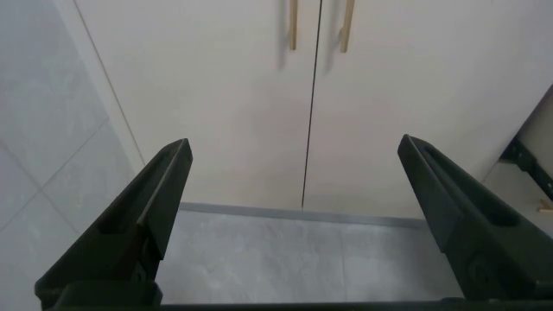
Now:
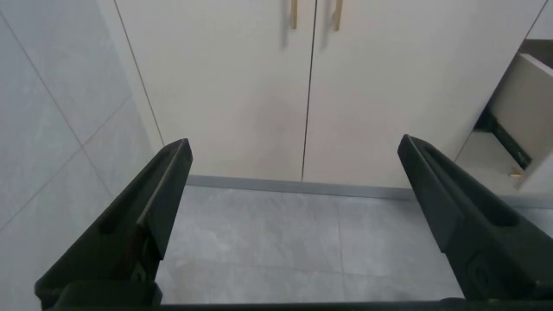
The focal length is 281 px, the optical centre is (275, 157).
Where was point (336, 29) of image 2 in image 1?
[343, 51]
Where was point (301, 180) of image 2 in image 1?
[302, 208]
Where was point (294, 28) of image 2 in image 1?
[293, 48]
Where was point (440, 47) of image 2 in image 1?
[466, 70]
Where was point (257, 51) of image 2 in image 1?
[249, 73]
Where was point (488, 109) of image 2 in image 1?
[519, 138]
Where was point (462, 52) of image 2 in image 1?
[492, 76]
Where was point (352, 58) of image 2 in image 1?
[362, 82]
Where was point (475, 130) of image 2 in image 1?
[503, 159]
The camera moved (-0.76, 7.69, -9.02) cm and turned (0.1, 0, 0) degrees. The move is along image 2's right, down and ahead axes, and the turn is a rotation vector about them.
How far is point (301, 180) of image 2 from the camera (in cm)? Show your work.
In image 1: (302, 208)
Lens distortion: small
With the camera's turn undone = (302, 208) rotated by (-0.1, 0, 0) degrees = (302, 209)
Disparity in y = 209 − 180 = 29 px
Pixels from centre = 209 − 157 = 52 px
Depth = (focal length × move down − pixels from centre × move ahead) ÷ disparity = (281 × 7.69 − 52 × (-9.02)) ÷ 29 = (2160.89 − (-469.04)) ÷ 29 = 2629.93 ÷ 29 = 90.7 cm
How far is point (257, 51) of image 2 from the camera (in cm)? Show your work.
In image 1: (249, 73)
Lens distortion: small
With the camera's turn undone = (249, 73) rotated by (-0.1, 0, 0) degrees = (249, 74)
Disparity in y = 74 − 51 = 23 px
Pixels from centre = 74 − 157 = -83 px
Depth = (focal length × move down − pixels from centre × move ahead) ÷ disparity = (281 × 7.69 − (-83) × (-9.02)) ÷ 23 = (2160.89 − 748.66) ÷ 23 = 1412.23 ÷ 23 = 61.4 cm
